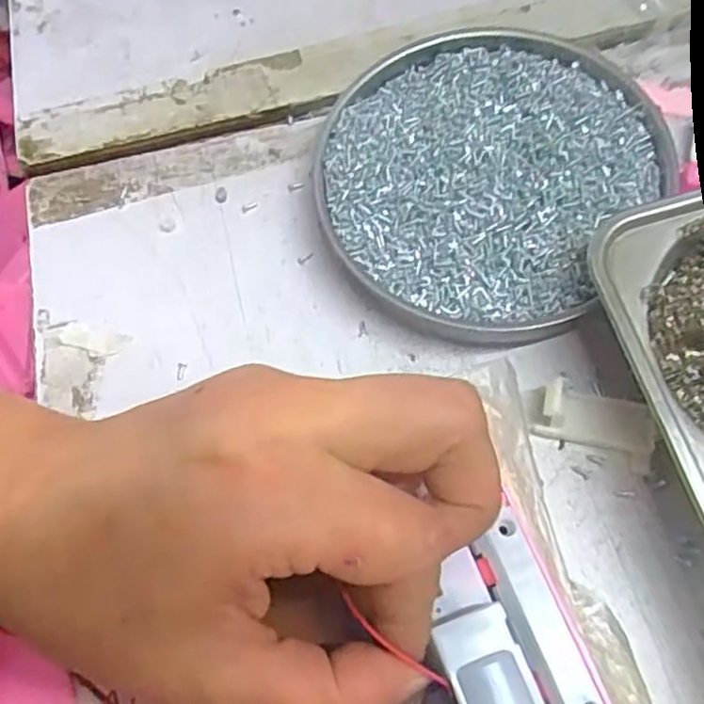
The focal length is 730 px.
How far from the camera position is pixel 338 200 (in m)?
0.289

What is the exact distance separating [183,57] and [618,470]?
26.1 cm

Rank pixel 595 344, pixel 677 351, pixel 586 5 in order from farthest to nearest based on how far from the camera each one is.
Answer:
pixel 586 5 → pixel 595 344 → pixel 677 351

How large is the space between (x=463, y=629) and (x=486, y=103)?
21.1cm

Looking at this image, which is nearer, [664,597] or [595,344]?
[664,597]

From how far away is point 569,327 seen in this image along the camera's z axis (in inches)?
11.10

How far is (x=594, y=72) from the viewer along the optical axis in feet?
0.993

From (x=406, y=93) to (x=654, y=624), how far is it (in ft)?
0.730

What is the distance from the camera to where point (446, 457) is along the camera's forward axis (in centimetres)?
17.1

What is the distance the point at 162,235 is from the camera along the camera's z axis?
313 mm

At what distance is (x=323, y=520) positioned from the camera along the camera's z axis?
155 millimetres

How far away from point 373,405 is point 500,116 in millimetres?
178

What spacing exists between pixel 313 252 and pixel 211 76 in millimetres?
102

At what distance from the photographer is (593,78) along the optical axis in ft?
0.986

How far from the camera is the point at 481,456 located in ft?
0.565

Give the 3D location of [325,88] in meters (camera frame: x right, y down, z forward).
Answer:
(-0.012, -0.117, 0.327)

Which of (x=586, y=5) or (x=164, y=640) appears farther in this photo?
(x=586, y=5)

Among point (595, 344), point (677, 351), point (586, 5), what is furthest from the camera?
point (586, 5)

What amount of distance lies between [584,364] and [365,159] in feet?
0.386

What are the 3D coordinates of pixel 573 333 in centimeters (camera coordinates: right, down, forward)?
(8.5, -0.7, 28.2)

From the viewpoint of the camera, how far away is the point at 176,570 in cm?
15.1

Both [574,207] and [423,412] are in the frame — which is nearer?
[423,412]

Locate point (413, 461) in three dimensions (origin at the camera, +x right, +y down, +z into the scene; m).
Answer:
(0.014, 0.026, 0.171)
